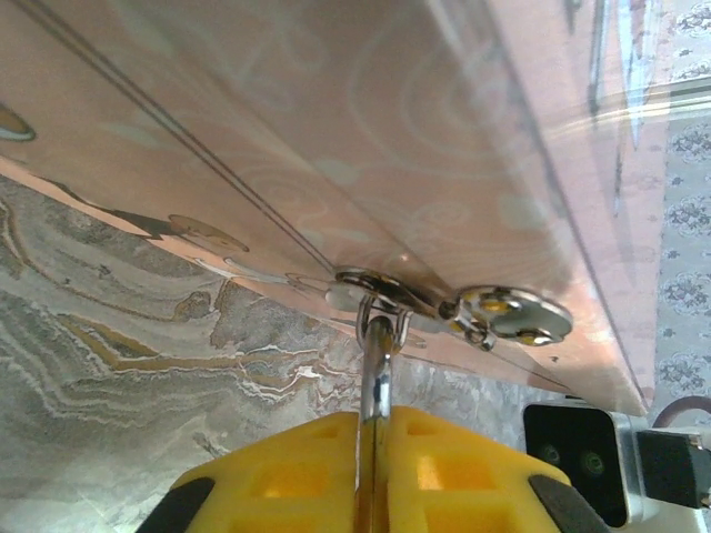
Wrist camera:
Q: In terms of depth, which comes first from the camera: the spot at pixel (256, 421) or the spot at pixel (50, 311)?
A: The spot at pixel (50, 311)
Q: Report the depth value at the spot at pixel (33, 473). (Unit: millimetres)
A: ~79 mm
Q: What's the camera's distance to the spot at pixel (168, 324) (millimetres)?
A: ~99 mm
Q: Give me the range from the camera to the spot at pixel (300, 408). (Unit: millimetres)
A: ~134 mm
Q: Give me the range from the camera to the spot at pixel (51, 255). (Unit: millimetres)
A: ~80 mm
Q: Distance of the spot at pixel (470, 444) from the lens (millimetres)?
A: ~71 mm
